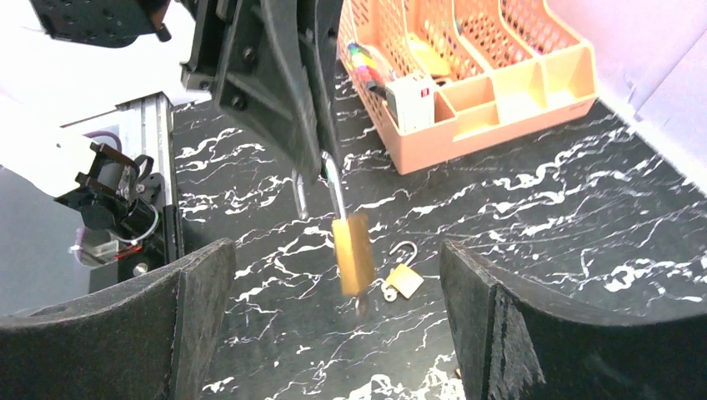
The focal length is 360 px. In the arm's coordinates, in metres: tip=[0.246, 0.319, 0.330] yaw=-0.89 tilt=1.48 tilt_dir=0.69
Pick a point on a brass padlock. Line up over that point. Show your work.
Brass padlock: pixel (403, 279)
Going straight down, the gripper lands at: (348, 287)
Error right in the picture: about 0.040 m
Error up in the picture: about 0.108 m
Picture right, in the arm's axes = (cos(yaw), sin(yaw)) = (cos(-0.89), sin(-0.89)) = (0.629, -0.777)
Picture up, in the arm's axes = (-sin(yaw), cos(yaw)) = (0.777, 0.629)
Move = error right * picture right + error up * picture up = 0.040 * (0.629, -0.777) + 0.108 * (0.777, 0.629) = (0.109, 0.037) m
Target = tip + move = (0.246, 0.319) + (0.109, 0.037) = (0.355, 0.356) m
Length of the move = sqrt(0.109^2 + 0.037^2) = 0.115 m
Lined up before the move (within 0.02 m)? 0.115 >= 0.02, so no
